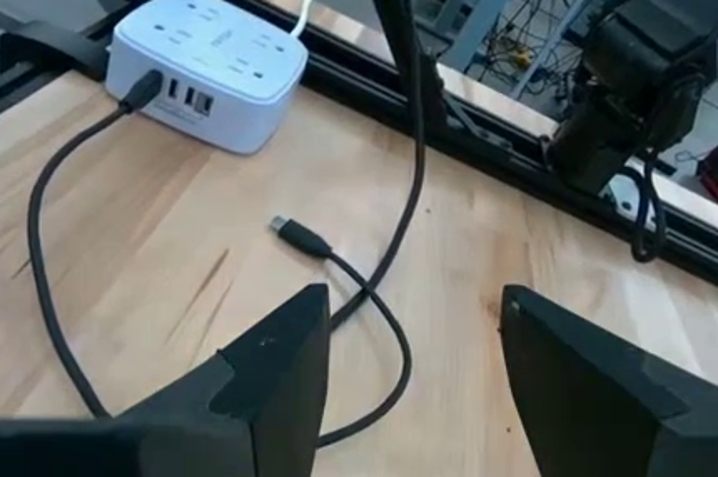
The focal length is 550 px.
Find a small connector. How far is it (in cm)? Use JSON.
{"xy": [298, 235], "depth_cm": 28.7}
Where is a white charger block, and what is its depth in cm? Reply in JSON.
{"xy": [227, 59], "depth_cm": 31.5}
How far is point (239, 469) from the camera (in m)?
0.052
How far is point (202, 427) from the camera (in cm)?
4.9
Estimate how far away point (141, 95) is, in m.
0.293
